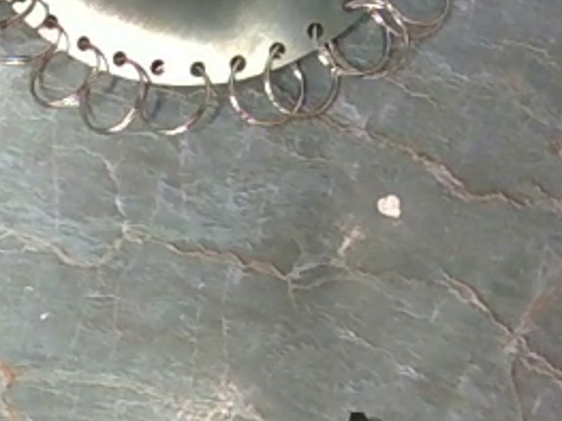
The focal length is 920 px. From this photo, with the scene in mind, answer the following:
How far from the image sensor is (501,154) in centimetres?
28.3

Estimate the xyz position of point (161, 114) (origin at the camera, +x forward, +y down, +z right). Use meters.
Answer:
(0.276, -0.028, -0.036)

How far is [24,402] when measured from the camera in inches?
11.19

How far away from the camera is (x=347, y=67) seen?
27.3 centimetres

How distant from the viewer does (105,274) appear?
28.1 cm

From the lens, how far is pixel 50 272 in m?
0.280

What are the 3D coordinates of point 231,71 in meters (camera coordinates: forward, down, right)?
(0.268, -0.039, -0.015)

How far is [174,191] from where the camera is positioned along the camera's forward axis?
0.279 m

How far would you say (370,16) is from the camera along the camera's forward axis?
0.275 meters

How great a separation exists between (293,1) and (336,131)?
1.53 inches

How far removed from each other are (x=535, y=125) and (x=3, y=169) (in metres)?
0.155

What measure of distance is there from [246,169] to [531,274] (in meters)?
0.089

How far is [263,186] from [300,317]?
1.63 inches

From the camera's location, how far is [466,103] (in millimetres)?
281

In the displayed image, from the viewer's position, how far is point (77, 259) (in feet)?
0.918

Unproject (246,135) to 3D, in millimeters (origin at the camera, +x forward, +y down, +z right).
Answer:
(278, -21, -11)
